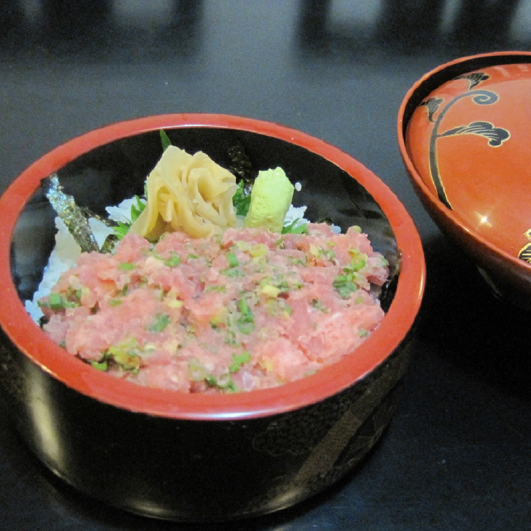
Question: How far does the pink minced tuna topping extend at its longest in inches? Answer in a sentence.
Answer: In the real world, the longest dimension of the pink minced tuna topping is about 5.1 inches.

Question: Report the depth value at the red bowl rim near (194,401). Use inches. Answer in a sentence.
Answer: The red bowl rim near (194,401) sits 13.1 inches from the camera.

